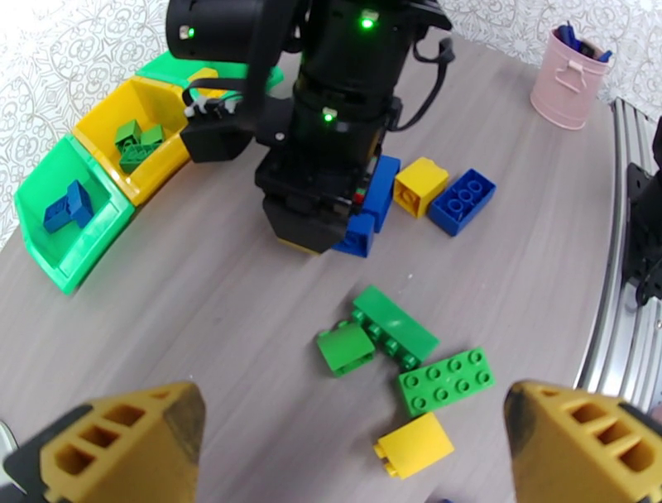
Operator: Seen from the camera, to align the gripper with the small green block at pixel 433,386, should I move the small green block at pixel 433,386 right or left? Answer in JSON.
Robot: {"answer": "left"}
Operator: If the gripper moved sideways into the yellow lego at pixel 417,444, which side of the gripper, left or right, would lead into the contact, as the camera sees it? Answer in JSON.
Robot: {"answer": "right"}
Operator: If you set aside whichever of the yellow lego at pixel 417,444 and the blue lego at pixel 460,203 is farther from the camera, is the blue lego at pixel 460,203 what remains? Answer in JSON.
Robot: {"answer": "no"}
